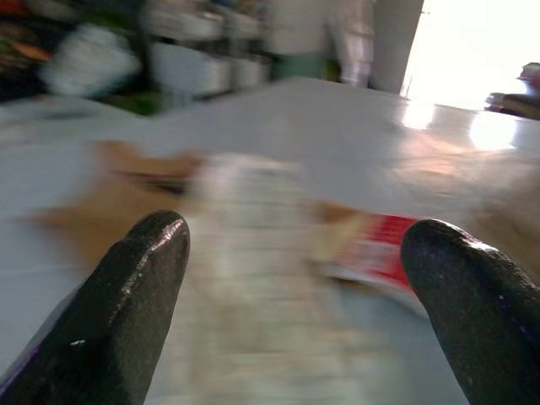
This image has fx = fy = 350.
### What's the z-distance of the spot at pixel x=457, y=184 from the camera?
Approx. 15.2 in

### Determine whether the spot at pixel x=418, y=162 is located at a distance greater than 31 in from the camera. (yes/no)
No

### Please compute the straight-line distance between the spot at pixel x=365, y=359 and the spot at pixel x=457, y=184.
Approx. 11.1 in

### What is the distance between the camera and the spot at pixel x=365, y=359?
Approx. 7.0 in

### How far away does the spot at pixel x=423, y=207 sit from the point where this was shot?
Approx. 12.9 in

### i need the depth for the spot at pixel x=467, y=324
Approx. 2.9 in

